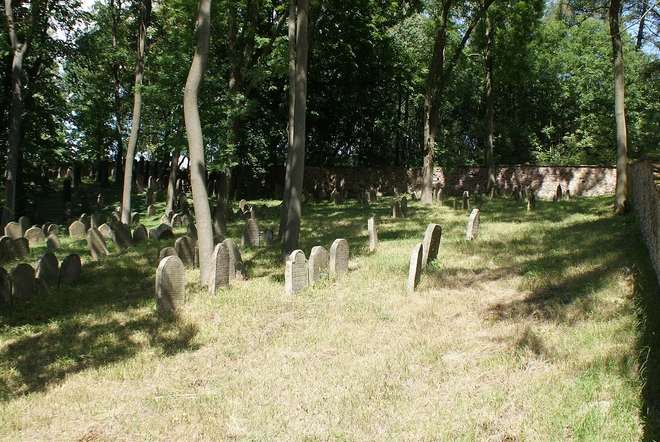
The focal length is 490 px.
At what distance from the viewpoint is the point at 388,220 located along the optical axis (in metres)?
16.0

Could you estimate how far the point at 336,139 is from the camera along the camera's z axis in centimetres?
2873

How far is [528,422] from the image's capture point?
3969 mm

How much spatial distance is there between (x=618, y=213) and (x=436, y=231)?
22.8 ft

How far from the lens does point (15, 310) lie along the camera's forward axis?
24.6 feet

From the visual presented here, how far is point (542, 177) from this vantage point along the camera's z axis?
2447cm

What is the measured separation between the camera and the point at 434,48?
20.4 metres

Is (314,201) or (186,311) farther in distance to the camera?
(314,201)

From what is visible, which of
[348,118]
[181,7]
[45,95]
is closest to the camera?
[181,7]

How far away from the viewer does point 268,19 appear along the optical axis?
22695 mm

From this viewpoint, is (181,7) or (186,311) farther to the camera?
(181,7)

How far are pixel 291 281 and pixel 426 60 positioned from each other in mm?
22880

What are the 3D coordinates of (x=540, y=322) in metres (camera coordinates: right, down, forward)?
(2.58, 1.25, 5.92)

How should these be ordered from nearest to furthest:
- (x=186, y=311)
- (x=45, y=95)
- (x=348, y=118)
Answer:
1. (x=186, y=311)
2. (x=45, y=95)
3. (x=348, y=118)

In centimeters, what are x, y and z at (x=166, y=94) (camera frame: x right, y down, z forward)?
(-494, -384, 1507)

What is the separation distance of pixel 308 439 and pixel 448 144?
89.5 feet

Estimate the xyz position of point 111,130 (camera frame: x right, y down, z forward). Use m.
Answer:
(-11.30, -4.70, 25.91)

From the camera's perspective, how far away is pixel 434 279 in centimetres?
813

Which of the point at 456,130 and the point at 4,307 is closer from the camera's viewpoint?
the point at 4,307

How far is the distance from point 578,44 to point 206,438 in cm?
3405

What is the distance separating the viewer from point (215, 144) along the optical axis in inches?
632

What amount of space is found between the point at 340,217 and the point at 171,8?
9.42 meters

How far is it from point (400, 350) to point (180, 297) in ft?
11.9
